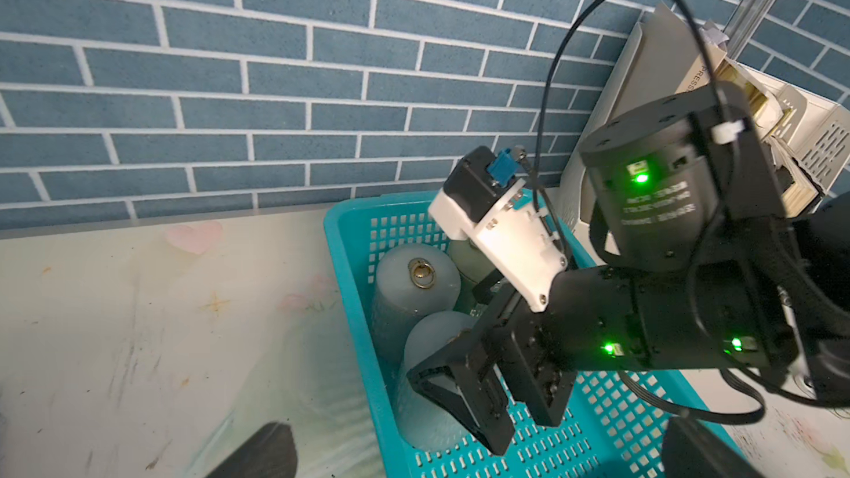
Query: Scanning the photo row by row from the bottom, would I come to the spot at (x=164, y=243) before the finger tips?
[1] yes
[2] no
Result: [2]
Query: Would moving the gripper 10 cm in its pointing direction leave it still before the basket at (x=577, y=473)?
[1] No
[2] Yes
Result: [2]
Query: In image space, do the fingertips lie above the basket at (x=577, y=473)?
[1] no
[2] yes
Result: [2]
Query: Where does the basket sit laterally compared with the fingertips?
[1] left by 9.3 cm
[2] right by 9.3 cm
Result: [2]
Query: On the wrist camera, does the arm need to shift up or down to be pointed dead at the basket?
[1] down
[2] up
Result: [1]
